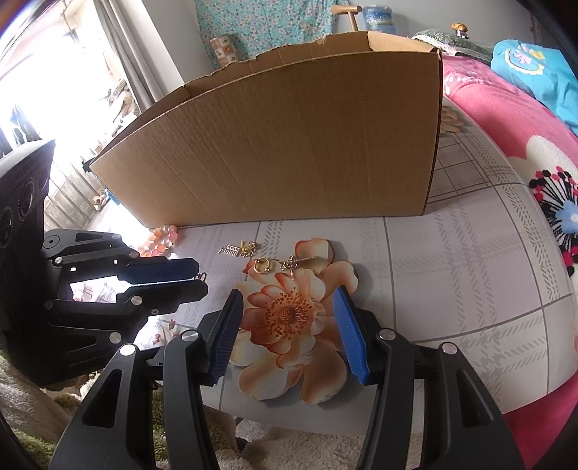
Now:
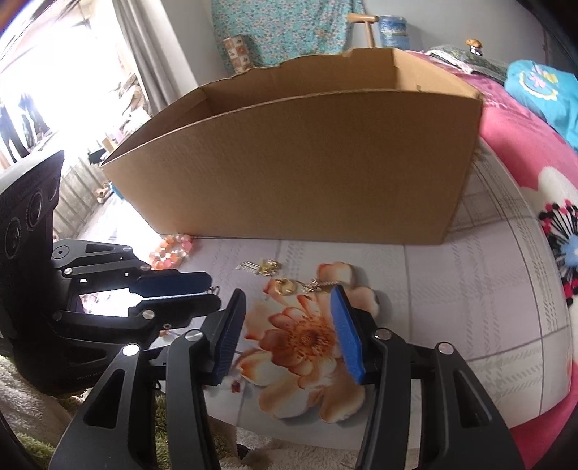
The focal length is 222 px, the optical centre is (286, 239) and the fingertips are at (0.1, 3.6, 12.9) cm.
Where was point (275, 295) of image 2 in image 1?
[254, 275]
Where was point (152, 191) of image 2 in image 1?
[137, 184]
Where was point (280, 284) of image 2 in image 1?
[259, 263]
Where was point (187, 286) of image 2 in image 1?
[174, 272]
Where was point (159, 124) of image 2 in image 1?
[145, 122]
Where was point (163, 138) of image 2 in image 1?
[144, 128]
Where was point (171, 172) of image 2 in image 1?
[152, 162]
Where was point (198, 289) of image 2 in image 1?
[185, 276]
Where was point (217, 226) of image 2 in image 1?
[200, 214]
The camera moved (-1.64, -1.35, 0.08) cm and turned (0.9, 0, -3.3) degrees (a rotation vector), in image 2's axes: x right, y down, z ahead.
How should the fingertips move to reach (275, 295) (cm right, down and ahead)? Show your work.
Same point in image 1: (254, 275)
Lens distortion: small
Corrected for the turn = (254, 275) rotated by (-0.9, 0, 3.3) degrees = (252, 277)
Shift in x = 252 - 275 = -23 px
Pixels from centre = 252 - 286 = -34 px
Depth = (focal length * move right - pixels from centre * move ahead) / shift = (222 * (-1.64) - (-34) * 0.08) / (-23) = (-364.08 - (-2.72)) / (-23) = -361.36 / (-23) = 15.7 cm
Right of the camera = (x - centre x) * depth / focal length = (275 - 286) * 15.7 / 222 = -0.8 cm
Down from the camera = (y - centre y) * depth / focal length = (295 - 239) * 15.7 / 222 = 4.0 cm
Offset = (right, down, depth) - fingertips = (-0.8, 4.0, 15.7) - (0.1, 3.6, 12.9) = (-0.9, 0.4, 2.8) cm
Between the fingers? no
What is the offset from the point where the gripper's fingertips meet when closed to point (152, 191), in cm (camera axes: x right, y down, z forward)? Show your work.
Same point in image 1: (137, 184)
Lens distortion: too large to triangulate
Depth by eye ~ 16.5 cm
Right of the camera ~ -11.6 cm
Down from the camera ~ -4.1 cm
Offset = (right, down, depth) - fingertips = (-11.6, -4.1, 16.5) - (0.1, 3.6, 12.9) = (-11.7, -7.7, 3.6) cm
Between the fingers? no
